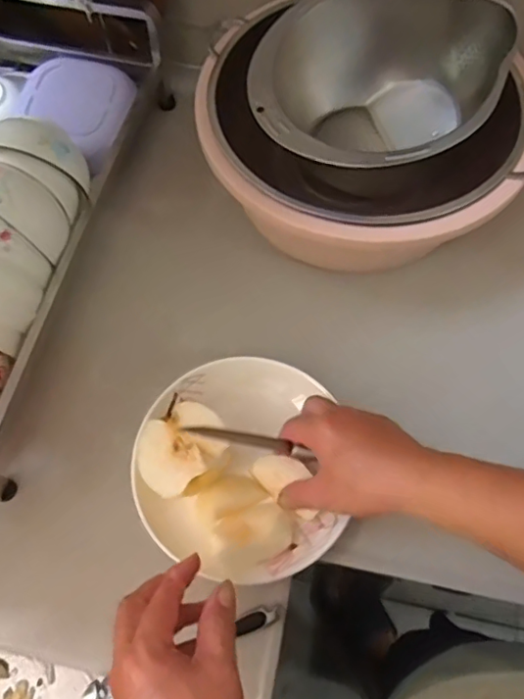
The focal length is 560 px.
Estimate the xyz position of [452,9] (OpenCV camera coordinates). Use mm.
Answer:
(193, -345, 590)

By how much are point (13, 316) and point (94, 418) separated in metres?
0.166

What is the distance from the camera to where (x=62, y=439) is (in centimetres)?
59.8

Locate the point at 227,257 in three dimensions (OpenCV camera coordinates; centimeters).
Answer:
(-4.5, -11.8, 73.0)

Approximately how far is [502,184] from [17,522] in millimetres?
551

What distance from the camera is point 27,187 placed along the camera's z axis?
527 millimetres

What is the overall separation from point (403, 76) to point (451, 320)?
0.291m

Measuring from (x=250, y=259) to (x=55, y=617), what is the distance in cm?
45.7

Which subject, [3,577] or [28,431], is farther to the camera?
[28,431]

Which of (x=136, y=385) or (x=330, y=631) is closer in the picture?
(x=136, y=385)

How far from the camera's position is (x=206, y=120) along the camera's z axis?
1.821 feet

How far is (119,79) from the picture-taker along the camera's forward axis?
0.654 meters

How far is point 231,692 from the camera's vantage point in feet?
1.091

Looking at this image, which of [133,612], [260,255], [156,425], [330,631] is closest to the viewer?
[133,612]

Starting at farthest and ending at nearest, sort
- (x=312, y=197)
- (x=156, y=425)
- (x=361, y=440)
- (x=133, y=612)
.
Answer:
(x=312, y=197)
(x=156, y=425)
(x=361, y=440)
(x=133, y=612)

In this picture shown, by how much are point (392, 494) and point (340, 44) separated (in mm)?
464

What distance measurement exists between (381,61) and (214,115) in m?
0.241

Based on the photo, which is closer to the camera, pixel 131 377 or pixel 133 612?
pixel 133 612

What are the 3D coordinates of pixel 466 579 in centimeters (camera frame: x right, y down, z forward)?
(18.1, 20.4, 49.9)

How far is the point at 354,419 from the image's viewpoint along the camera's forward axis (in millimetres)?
451

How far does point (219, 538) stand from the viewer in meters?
0.481

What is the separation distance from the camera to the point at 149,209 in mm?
730

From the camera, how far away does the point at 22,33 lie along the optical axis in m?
0.715
